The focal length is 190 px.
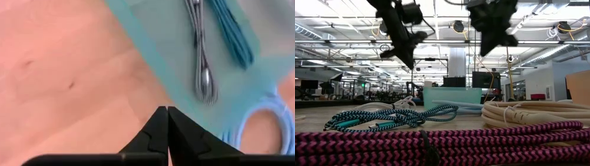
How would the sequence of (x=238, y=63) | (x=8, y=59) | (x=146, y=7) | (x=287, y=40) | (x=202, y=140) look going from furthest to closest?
1. (x=287, y=40)
2. (x=238, y=63)
3. (x=146, y=7)
4. (x=8, y=59)
5. (x=202, y=140)

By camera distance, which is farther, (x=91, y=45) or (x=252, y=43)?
(x=252, y=43)

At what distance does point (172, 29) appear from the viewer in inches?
9.93

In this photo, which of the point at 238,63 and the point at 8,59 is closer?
the point at 8,59

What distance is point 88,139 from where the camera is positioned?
22.6 centimetres

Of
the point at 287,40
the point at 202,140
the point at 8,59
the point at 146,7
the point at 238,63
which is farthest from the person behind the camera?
the point at 287,40

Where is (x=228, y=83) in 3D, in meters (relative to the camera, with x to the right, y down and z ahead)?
(0.118, 0.000, 0.277)

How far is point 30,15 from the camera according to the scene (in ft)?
0.680

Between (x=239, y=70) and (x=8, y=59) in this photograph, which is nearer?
(x=8, y=59)

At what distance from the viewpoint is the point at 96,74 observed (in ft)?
0.746

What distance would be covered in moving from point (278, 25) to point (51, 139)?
36.5 centimetres

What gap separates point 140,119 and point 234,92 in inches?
5.79

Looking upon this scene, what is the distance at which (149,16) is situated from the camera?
0.244 meters

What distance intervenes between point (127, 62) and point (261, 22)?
0.221 meters

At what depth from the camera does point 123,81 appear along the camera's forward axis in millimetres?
236

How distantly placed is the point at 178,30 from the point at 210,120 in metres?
0.132

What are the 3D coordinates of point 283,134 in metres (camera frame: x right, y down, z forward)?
(0.216, 0.082, 0.302)

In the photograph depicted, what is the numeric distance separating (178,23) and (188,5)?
30 mm

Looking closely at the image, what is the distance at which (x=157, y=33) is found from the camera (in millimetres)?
247

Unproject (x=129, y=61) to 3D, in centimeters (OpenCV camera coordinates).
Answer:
(-2.3, -2.7, 23.8)

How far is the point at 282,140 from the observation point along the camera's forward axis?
0.993 ft

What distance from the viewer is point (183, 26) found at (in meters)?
0.256

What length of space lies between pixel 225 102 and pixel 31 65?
0.256 m
